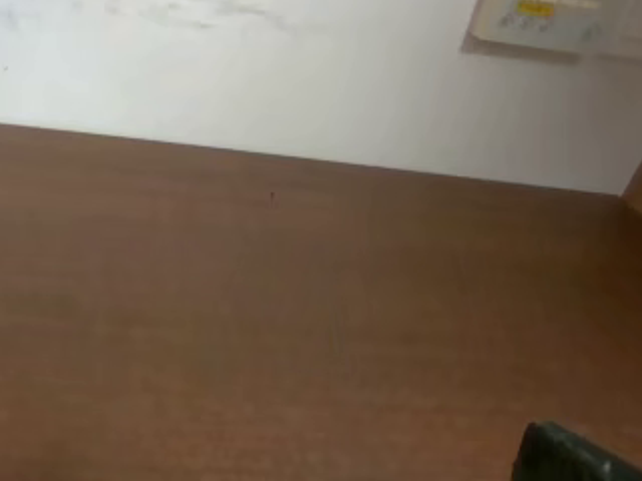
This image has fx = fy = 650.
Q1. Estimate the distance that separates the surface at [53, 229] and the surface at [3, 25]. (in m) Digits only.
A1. 0.22

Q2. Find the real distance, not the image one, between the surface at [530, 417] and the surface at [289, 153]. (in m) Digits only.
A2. 0.35

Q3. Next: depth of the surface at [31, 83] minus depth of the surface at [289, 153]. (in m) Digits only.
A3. -0.11

